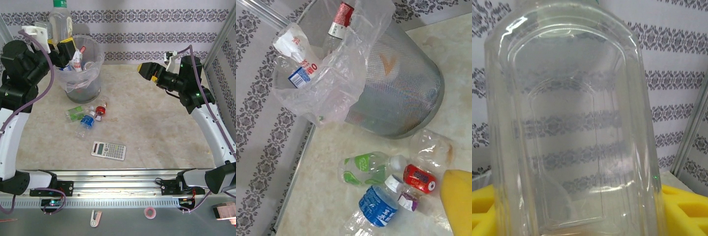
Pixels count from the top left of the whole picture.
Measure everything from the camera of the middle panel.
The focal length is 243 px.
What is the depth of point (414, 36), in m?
0.65
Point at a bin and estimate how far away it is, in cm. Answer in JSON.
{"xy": [406, 88], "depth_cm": 44.1}
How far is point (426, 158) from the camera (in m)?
0.47
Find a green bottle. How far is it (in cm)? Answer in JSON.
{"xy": [365, 167], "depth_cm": 50.5}
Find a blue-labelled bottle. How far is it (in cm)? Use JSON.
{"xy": [375, 208], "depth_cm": 44.0}
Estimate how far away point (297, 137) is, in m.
0.90
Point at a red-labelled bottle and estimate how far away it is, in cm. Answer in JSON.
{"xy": [419, 178], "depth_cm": 41.0}
